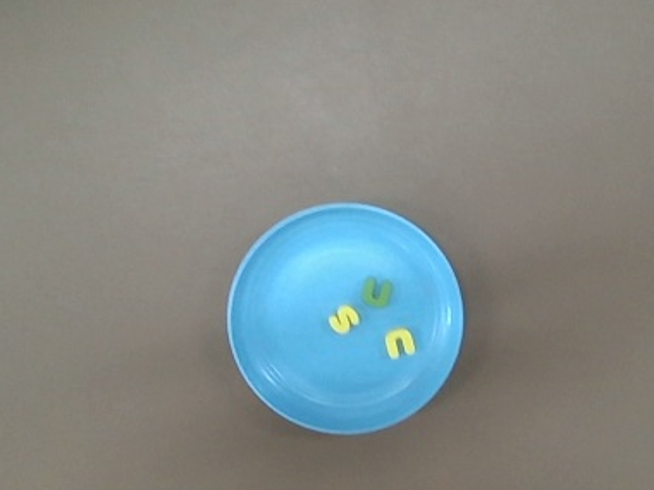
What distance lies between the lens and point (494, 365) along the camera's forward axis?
0.581 meters

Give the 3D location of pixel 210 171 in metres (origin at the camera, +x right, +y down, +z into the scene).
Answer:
(-0.097, -0.062, 0.570)

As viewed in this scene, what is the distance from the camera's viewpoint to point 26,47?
0.564m

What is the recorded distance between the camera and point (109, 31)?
562mm

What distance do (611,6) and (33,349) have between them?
0.572 m

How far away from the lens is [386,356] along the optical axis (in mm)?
575

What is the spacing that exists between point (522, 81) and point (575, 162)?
8.2cm

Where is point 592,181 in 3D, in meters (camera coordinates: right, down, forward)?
(0.227, -0.054, 0.564)

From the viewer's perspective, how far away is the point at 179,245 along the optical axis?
1.891 feet

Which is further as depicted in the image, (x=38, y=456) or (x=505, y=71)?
(x=38, y=456)

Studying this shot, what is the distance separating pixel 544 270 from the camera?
0.572 meters

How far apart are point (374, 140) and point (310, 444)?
10.77 inches

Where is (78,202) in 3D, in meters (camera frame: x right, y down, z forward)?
(-0.211, -0.036, 0.575)

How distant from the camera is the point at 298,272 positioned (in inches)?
22.49

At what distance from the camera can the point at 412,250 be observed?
22.04 inches

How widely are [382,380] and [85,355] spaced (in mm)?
262

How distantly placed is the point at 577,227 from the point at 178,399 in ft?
1.246

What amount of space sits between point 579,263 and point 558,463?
18.3cm

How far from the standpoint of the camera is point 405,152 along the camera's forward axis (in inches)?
22.26

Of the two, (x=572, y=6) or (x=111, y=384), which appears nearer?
(x=572, y=6)
